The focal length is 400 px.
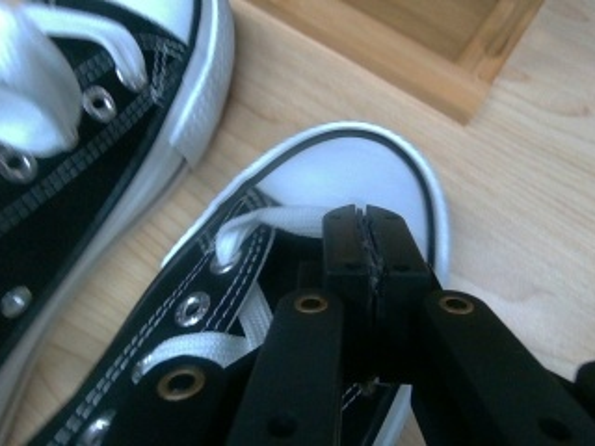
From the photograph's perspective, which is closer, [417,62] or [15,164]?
[15,164]

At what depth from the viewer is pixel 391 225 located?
0.101m

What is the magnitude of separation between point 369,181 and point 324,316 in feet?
0.360

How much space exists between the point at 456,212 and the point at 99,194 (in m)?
0.138

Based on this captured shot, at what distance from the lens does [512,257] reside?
165 mm

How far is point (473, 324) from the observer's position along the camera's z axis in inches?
2.63

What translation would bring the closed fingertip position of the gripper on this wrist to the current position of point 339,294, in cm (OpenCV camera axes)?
(-0.6, 0.6, -3.1)

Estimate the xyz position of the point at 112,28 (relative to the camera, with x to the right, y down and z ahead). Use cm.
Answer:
(-6.4, -6.7, 14.2)

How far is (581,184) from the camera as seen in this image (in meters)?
0.177

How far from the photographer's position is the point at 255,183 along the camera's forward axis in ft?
0.563

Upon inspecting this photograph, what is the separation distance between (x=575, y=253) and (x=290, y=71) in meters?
0.152

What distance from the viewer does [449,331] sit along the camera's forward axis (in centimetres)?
6.5

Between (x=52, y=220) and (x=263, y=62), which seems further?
(x=263, y=62)

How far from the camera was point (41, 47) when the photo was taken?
11.1 cm

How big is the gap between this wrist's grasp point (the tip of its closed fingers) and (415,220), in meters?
0.064

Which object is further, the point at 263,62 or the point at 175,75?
the point at 263,62

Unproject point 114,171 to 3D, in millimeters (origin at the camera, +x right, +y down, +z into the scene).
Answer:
(-60, -17, 135)

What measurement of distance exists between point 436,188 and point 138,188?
11.8 cm

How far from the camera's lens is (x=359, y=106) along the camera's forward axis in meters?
0.188

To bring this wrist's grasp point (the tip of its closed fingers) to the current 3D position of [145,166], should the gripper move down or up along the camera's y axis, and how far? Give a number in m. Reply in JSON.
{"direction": "up", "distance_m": 0.028}

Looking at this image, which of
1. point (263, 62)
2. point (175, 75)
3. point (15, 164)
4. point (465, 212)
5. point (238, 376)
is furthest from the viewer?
point (263, 62)

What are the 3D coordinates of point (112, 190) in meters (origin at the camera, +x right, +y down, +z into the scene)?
(-0.060, -0.011, 0.135)

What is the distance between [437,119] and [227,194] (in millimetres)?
103

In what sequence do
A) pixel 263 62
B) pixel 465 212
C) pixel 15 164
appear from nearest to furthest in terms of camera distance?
pixel 15 164, pixel 465 212, pixel 263 62

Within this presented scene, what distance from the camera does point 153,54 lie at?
14.7cm

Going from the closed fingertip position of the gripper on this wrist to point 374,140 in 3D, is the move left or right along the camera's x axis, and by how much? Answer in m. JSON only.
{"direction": "right", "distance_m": 0.020}

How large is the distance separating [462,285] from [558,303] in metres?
0.040
